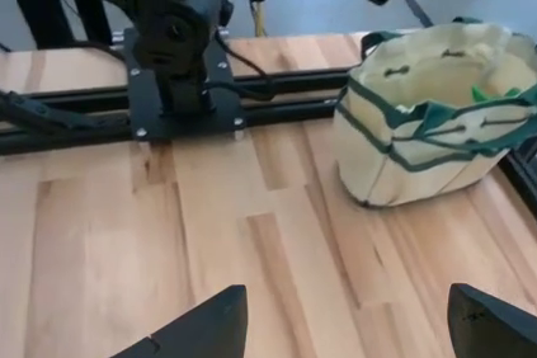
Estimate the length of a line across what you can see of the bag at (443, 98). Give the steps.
Actual span ≈ 16.8 cm
Edges: (429, 28), (461, 187)
Apparent span = sqrt((461 - 429)^2 + (187 - 28)^2) = 162 px
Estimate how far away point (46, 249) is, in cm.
38.3
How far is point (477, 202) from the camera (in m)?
0.481
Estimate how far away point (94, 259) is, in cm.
38.3
